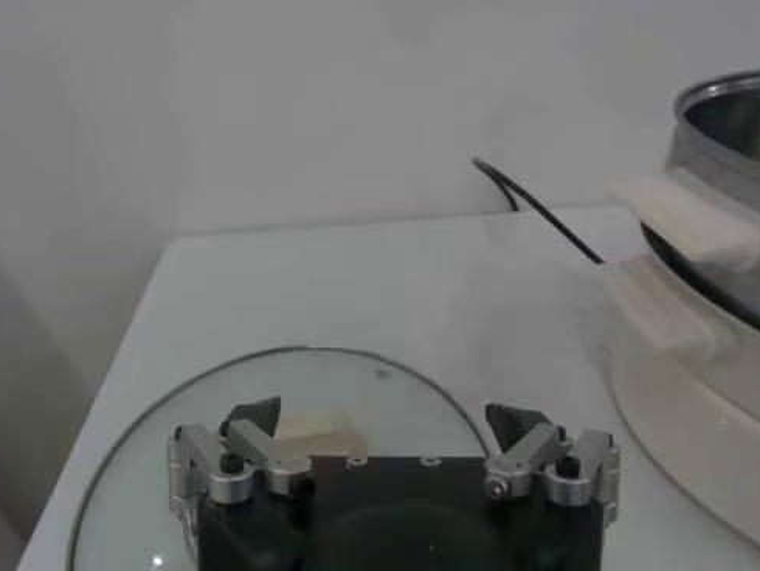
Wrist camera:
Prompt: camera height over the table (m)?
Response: 0.316 m

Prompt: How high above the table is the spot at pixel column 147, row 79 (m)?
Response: 0.188 m

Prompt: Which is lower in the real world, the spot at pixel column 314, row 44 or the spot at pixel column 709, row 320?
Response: the spot at pixel column 709, row 320

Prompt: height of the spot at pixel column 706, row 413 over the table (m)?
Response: 0.074 m

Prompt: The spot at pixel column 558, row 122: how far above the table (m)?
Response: 0.114 m

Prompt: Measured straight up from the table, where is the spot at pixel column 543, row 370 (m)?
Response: 0.000 m

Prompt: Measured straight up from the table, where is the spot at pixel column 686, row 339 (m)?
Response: 0.130 m

